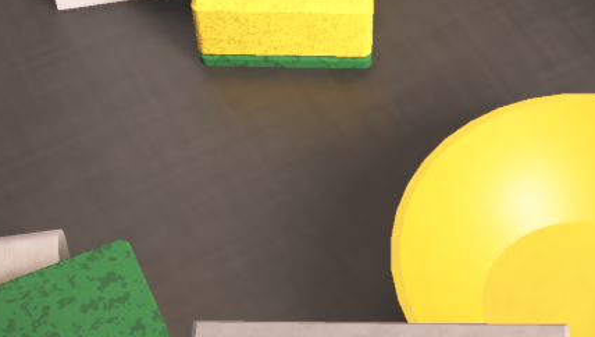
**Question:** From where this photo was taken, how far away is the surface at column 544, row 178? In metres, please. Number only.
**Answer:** 0.491

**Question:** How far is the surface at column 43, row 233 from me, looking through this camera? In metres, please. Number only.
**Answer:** 0.477

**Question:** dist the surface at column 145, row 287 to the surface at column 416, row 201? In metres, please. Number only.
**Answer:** 0.093

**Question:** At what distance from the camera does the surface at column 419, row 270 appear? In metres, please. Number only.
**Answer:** 0.458

